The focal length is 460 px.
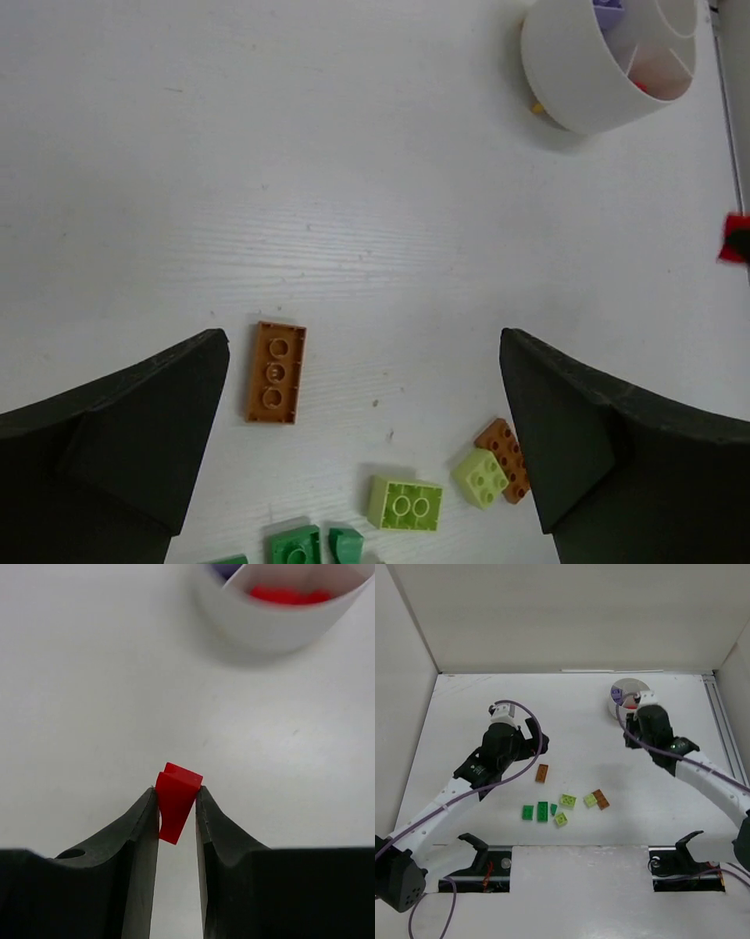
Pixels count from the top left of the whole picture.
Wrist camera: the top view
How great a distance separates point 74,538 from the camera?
3.05 inches

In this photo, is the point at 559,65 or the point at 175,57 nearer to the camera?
the point at 175,57

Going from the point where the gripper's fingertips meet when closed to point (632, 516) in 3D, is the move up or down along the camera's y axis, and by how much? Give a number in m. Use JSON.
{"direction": "down", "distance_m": 0.020}

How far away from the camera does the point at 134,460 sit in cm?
9.5

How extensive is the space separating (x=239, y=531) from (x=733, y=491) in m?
0.293

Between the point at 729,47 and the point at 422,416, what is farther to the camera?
the point at 729,47

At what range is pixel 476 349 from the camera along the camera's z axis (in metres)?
0.383

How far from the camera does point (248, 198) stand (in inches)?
12.21

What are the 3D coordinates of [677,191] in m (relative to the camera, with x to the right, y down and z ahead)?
(0.360, -0.118, 0.548)

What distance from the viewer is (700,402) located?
1.713 feet

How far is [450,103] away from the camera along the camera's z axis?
0.401 metres

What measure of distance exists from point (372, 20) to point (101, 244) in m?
0.272

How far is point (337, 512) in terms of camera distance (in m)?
0.314

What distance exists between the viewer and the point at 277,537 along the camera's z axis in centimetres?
28.8

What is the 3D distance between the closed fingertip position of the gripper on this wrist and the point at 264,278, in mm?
176

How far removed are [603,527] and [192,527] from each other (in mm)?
263

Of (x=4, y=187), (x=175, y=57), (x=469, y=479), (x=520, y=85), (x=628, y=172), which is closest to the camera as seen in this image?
(x=4, y=187)

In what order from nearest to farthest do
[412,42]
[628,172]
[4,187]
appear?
1. [4,187]
2. [412,42]
3. [628,172]

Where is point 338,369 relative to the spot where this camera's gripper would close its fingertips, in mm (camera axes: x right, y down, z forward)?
(-22, 41, 177)

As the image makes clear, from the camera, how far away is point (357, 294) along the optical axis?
0.339 m

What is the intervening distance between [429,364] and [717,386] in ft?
1.340

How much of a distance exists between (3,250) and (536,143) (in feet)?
1.399

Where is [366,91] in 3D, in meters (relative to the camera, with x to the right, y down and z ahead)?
(-0.010, -0.157, 0.363)

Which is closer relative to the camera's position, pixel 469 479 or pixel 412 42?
pixel 469 479

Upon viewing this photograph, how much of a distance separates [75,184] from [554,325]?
1.275ft

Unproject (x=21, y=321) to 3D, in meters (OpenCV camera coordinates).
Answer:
(-0.193, 0.018, 0.246)

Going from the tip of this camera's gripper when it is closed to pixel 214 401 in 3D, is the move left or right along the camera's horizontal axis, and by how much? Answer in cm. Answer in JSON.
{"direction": "left", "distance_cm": 4.4}
